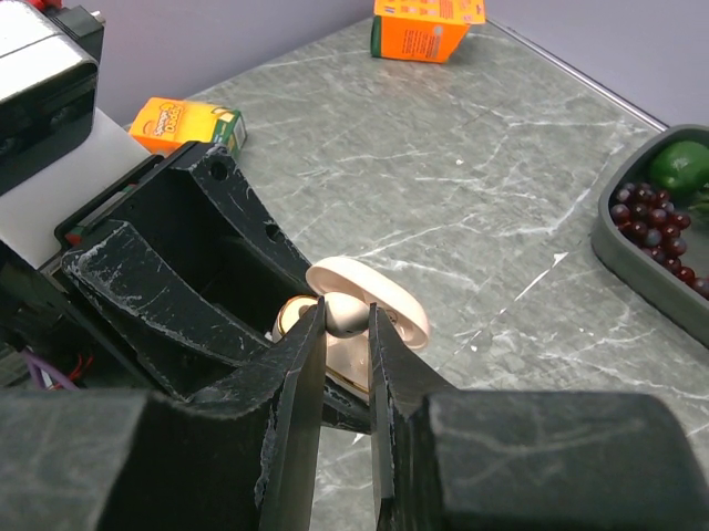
Q1. Along the viewing direction, how far away is point (572, 253)? Reply in plain English.
A1. 51.0 cm, roughly.

Q2. Estimate how far from the lens point (275, 83) is. Reply in plain English.
A2. About 64.2 cm.

Q3. Depth reading at point (476, 228)? Reply in plain English.
A3. 52.2 cm or so.

Q4. Point (110, 510) or point (594, 60): which one is nearer the camera? Reply in plain English.
A4. It's point (110, 510).

Q5. Can you tell me whether point (632, 123) or point (304, 408) is closer to the camera? Reply in plain English.
A5. That's point (304, 408).

Q6. Kindly provide the distance between point (275, 83) and point (632, 123). Reply in plain English.
A6. They're about 52.8 cm apart.

